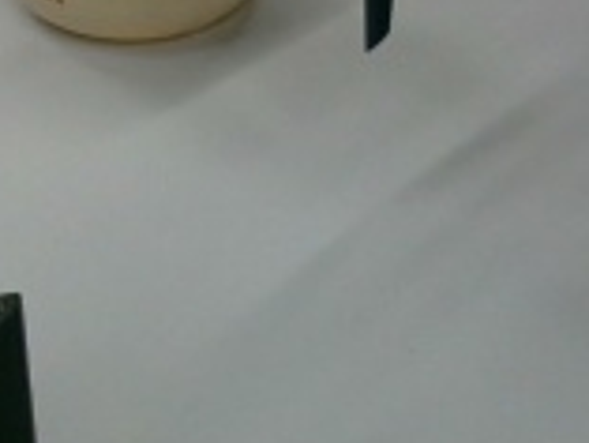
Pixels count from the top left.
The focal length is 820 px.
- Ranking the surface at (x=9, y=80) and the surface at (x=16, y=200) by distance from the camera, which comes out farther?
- the surface at (x=9, y=80)
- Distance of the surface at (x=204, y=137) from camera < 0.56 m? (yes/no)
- yes
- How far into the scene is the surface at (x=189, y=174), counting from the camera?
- ~0.270 m
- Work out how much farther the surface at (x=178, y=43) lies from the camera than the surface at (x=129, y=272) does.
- ~0.086 m
